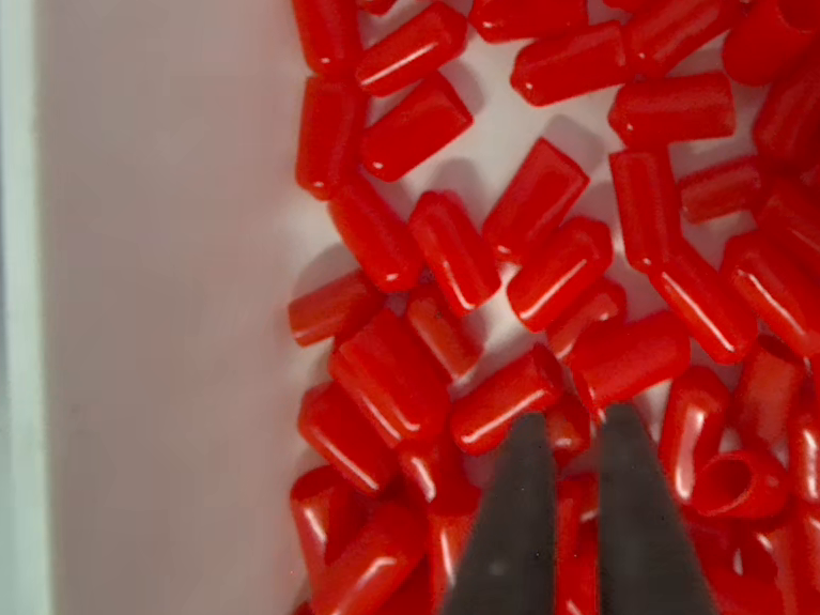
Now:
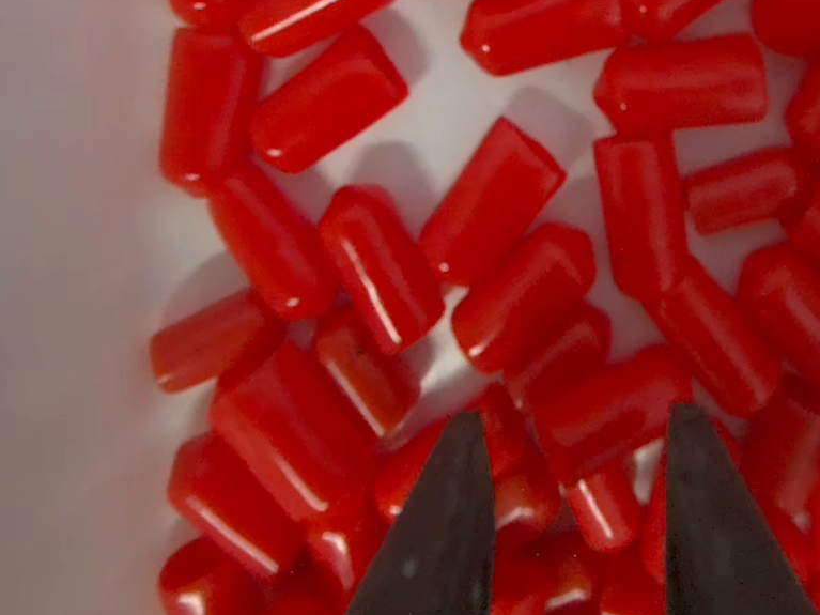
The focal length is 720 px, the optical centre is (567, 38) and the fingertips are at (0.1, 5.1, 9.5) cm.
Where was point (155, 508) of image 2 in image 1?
[287, 439]
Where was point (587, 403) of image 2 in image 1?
[609, 353]
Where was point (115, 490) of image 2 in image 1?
[257, 426]
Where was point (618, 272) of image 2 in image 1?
[630, 252]
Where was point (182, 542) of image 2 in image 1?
[307, 468]
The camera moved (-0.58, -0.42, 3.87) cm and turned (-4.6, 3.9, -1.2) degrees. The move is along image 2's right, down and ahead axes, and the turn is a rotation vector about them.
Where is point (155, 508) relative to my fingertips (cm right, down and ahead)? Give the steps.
Same point in image 1: (287, 439)
Lens distortion: small
Corrected for the turn = (287, 439) rotated by (4.6, -3.9, 1.2) degrees = (234, 370)
Disparity in y = 370 − 508 = -138 px
Pixels from centre = 370 − 38 = 332 px
Depth = (focal length × move down − pixels from centre × move ahead) ÷ disparity = (720 × (-0.42) − 332 × 3.87) ÷ (-138) = (-302.4 − 1284.84) ÷ (-138) = -1587.24 ÷ (-138) = 11.5 cm
Right of the camera ≈ -6.6 cm
Down from the camera ≈ 7.1 cm
Offset = (right, down, depth) − fingertips = (-6.6, 7.1, 11.5) − (0.1, 5.1, 9.5) = (-6.7, 2.0, 2.0) cm
If I closed now, would that point be between the fingertips? no
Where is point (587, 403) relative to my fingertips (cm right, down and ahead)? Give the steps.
Same point in image 1: (609, 353)
Lens distortion: small
Corrected for the turn = (609, 353) rotated by (4.6, -3.9, 1.2) degrees = (554, 286)
Disparity in y = 286 − 403 = -117 px
Pixels from centre = 286 − 38 = 248 px
Depth = (focal length × move down − pixels from centre × move ahead) ÷ disparity = (720 × (-0.42) − 248 × 3.87) ÷ (-117) = (-302.4 − 959.76) ÷ (-117) = -1262.16 ÷ (-117) = 10.8 cm
Right of the camera ≈ 0.3 cm
Down from the camera ≈ 5.1 cm
Offset = (right, down, depth) − fingertips = (0.3, 5.1, 10.8) − (0.1, 5.1, 9.5) = (0.2, 0.0, 1.3) cm
If I closed now, would that point be between the fingertips? maybe
